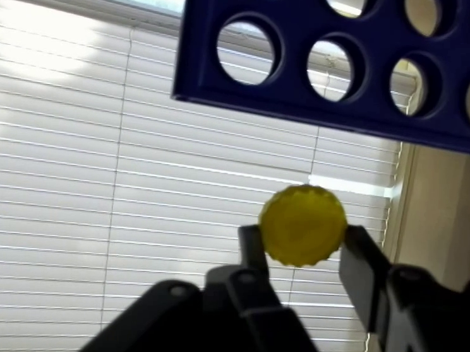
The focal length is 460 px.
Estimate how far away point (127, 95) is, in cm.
68.9
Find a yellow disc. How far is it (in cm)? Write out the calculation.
Pixel: (303, 220)
Edge pixels: (261, 234), (345, 216)
Apparent size = sqrt((345 - 261)**2 + (234 - 216)**2) = 86 px
True size ~ 2.9 cm
Distance = focal length * true size / apparent size = 460 * 2.9 / 86 = 15.5 cm
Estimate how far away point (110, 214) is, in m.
0.698
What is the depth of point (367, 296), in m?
0.139
